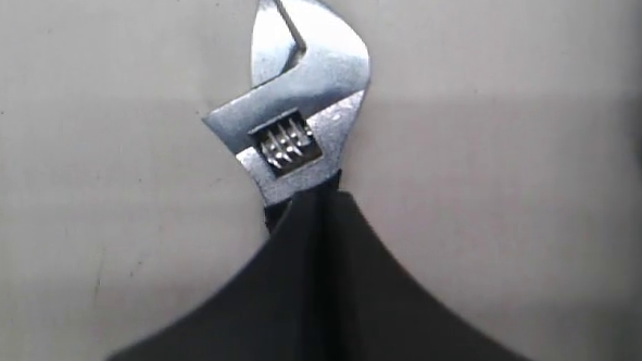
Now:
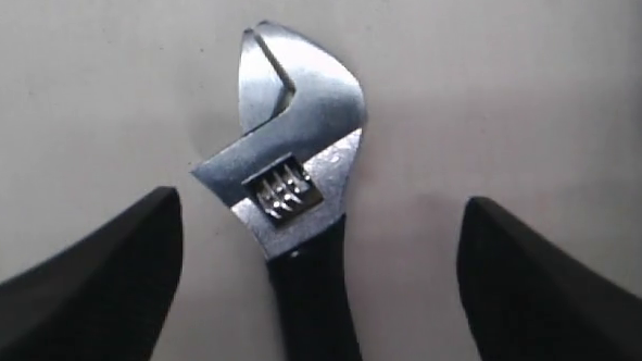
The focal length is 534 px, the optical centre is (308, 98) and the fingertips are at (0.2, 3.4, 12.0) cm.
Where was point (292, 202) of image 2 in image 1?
[294, 154]
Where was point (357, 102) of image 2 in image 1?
[363, 65]
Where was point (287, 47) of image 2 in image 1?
[301, 8]
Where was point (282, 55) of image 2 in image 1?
[297, 16]
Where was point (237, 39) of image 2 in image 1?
[253, 0]
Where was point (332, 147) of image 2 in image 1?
[336, 105]
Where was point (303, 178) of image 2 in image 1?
[306, 133]
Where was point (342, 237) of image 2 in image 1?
[336, 195]
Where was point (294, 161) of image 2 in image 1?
[298, 116]
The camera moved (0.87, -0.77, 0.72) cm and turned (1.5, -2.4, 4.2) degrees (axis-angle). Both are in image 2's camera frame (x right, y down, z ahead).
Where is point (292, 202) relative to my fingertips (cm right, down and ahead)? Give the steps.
Same point in image 1: (294, 154)
Lens distortion: small
Without the rotation = (294, 154) rotated by (-1.5, 2.4, -4.2) degrees = (321, 168)
Parallax in y = 168 − 202 = -34 px
Pixels from centre = 168 − 98 = 70 px
Depth = (focal length × move down − pixels from centre × move ahead) ÷ parallax = (534 × (-0.77) − 70 × 0.72) ÷ (-34) = (-411.18 − 50.4) ÷ (-34) = -461.58 ÷ (-34) = 13.6 cm
Right of the camera = (x − centre x) × depth ÷ focal length = (292 − 308) × 13.6 ÷ 534 = -0.4 cm
Down from the camera = (y − centre y) × depth ÷ focal length = (202 − 98) × 13.6 ÷ 534 = 2.6 cm
Offset = (right, down, depth) − fingertips = (-0.4, 2.6, 13.6) − (0.2, 3.4, 12.0) = (-0.6, -0.8, 1.6) cm
Between the fingers? no
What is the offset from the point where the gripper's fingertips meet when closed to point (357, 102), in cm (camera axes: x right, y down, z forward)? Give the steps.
Same point in image 1: (363, 65)
Lens distortion: small
Without the rotation = (363, 65) rotated by (-1.5, 2.4, -4.2) degrees = (384, 74)
Parallax in y = 74 − 102 = -28 px
Pixels from centre = 74 − 98 = -24 px
Depth = (focal length × move down − pixels from centre × move ahead) ÷ parallax = (534 × (-0.77) − (-24) × 0.72) ÷ (-28) = (-411.18 − (-17.28)) ÷ (-28) = -393.9 ÷ (-28) = 14.1 cm
Right of the camera = (x − centre x) × depth ÷ focal length = (357 − 308) × 14.1 ÷ 534 = 1.3 cm
Down from the camera = (y − centre y) × depth ÷ focal length = (102 − 98) × 14.1 ÷ 534 = 0.1 cm
Offset = (right, down, depth) − fingertips = (1.3, 0.1, 14.1) − (0.2, 3.4, 12.0) = (1.1, -3.3, 2.1) cm
Between the fingers? no
